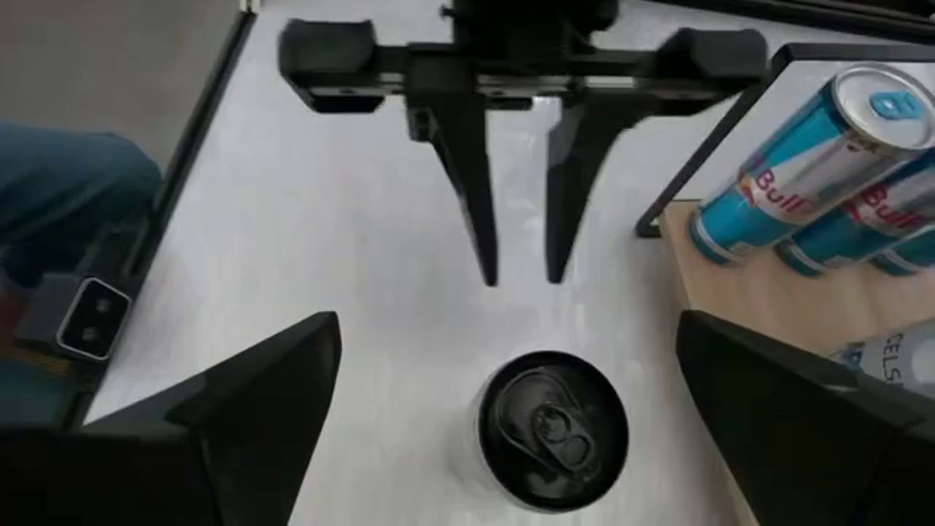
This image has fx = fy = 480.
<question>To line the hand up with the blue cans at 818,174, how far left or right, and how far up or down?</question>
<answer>right: 0.168 meters and up: 0.014 meters</answer>
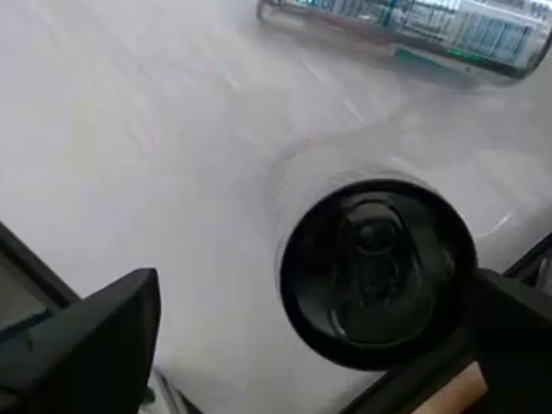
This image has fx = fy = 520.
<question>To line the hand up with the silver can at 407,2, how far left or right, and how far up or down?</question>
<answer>right: 0.050 meters and up: 0.061 meters</answer>
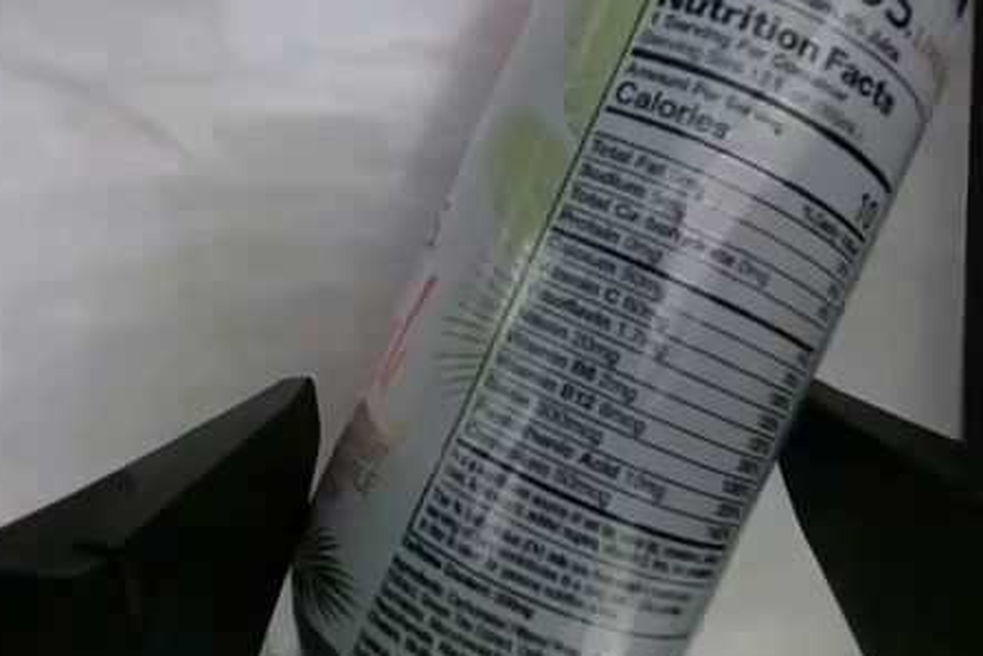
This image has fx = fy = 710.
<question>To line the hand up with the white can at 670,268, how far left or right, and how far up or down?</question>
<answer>right: 0.007 meters and up: 0.033 meters</answer>
